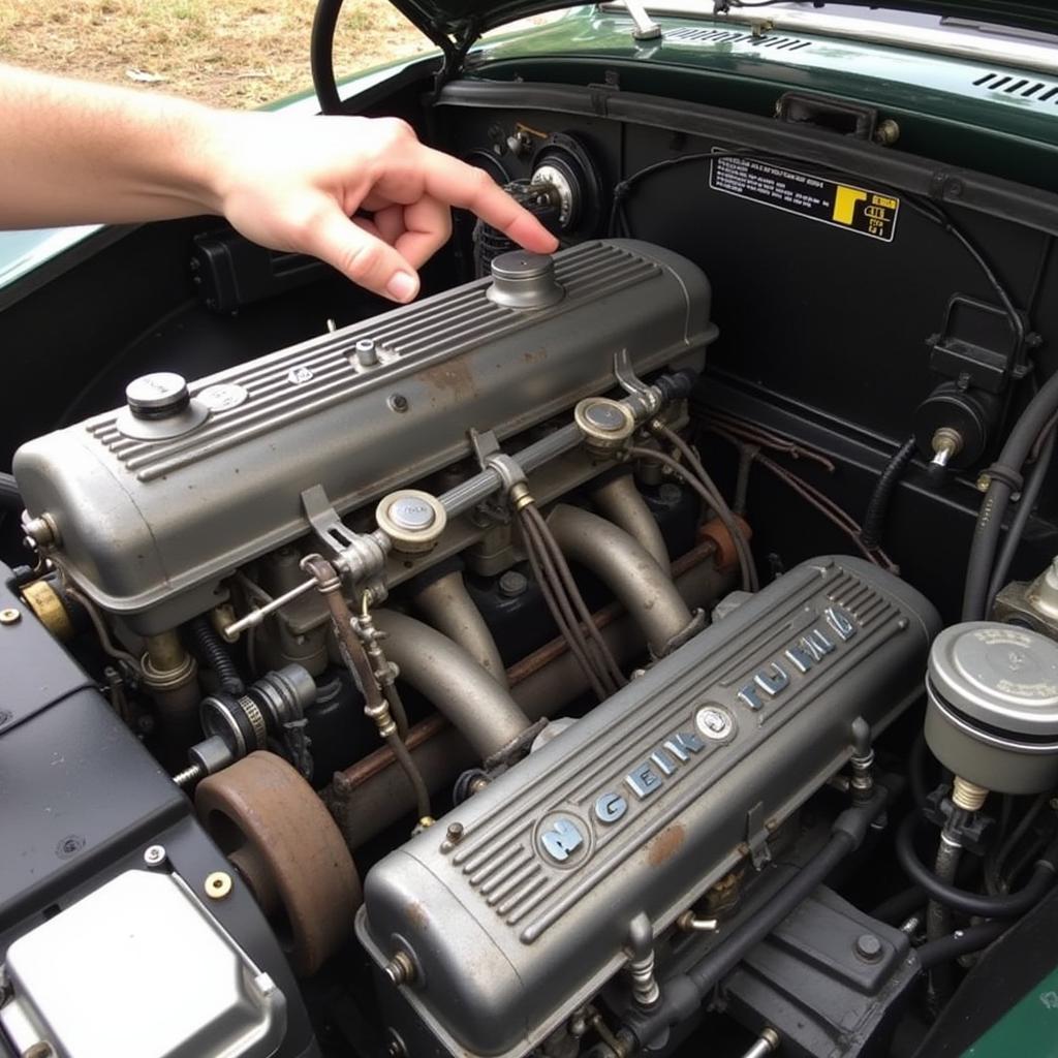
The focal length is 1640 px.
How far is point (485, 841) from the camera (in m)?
0.874
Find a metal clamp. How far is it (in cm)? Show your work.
Position in the image: (344, 538)
Endpoints: (302, 494), (379, 571)
Apparent span = √((379 − 302)² + (571 − 494)²) = 109 px
Physical span ≈ 6.4 cm
Depth = focal length × physical span / apparent span = 1640 × 6.4 / 109 = 96.3 cm
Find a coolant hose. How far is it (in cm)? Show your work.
Position in the image: (756, 926)
Endpoints: (638, 1040), (888, 795)
Apparent span = √((888 − 638)² + (1040 − 795)²) = 350 px
Physical span ≈ 20.1 cm
Depth = focal length × physical span / apparent span = 1640 × 20.1 / 350 = 94.2 cm
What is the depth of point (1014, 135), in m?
1.008
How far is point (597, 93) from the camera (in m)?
1.210
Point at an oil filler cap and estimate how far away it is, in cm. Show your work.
Position in the image: (160, 407)
Endpoints: (118, 412), (206, 405)
Apparent span = √((206 − 118)² + (412 − 405)²) = 88 px
Physical span ≈ 5.2 cm
Depth = focal length × physical span / apparent span = 1640 × 5.2 / 88 = 96.9 cm
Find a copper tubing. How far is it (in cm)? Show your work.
Position in the image: (529, 687)
Endpoints: (339, 820), (716, 569)
Apparent span = √((716 − 339)² + (820 − 569)²) = 453 px
Physical span ≈ 29.5 cm
Depth = focal length × physical span / apparent span = 1640 × 29.5 / 453 = 106.8 cm
